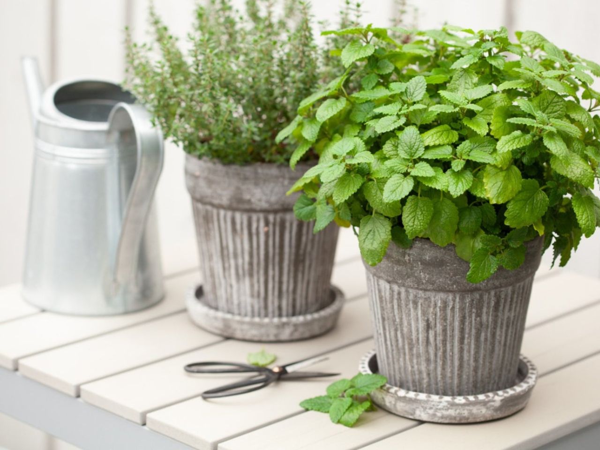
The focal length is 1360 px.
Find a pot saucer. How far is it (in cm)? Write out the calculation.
Location: (453, 403)
Edge pixels: (371, 396), (528, 398)
Span in the image = sqrt((528 - 371)^2 + (398 - 396)^2) = 157 px
True span: about 13.5 cm
Depth = focal length * true span / span in the image = 1360 * 13.5 / 157 = 116.9 cm
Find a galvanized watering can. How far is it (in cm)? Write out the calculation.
Location: (91, 200)
Edge pixels: (84, 79), (98, 314)
Span in the image = sqrt((98 - 84)^2 + (314 - 79)^2) = 235 px
True span: about 23.7 cm
Depth = focal length * true span / span in the image = 1360 * 23.7 / 235 = 137.2 cm
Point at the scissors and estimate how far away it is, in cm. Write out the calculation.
Location: (257, 378)
Edge pixels: (186, 371), (337, 373)
Span in the image = sqrt((337 - 186)^2 + (373 - 371)^2) = 151 px
True span: about 13.9 cm
Depth = focal length * true span / span in the image = 1360 * 13.9 / 151 = 125.2 cm
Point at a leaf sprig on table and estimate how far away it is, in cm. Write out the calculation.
Location: (347, 398)
Edge pixels: (304, 408), (386, 381)
Span in the image = sqrt((386 - 304)^2 + (408 - 381)^2) = 86 px
True span: about 7.4 cm
Depth = focal length * true span / span in the image = 1360 * 7.4 / 86 = 117.0 cm
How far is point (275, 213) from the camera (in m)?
1.300
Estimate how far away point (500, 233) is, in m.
1.118
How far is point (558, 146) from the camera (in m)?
1.061
